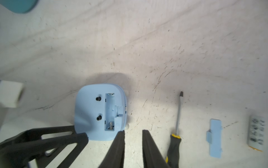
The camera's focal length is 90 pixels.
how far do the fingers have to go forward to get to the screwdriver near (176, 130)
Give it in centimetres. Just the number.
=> 5.6
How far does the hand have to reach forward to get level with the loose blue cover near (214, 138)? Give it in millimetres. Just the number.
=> 44
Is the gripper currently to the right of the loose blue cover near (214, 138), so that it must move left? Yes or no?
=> no
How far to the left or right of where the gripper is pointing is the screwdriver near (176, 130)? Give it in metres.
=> 0.080 to the right
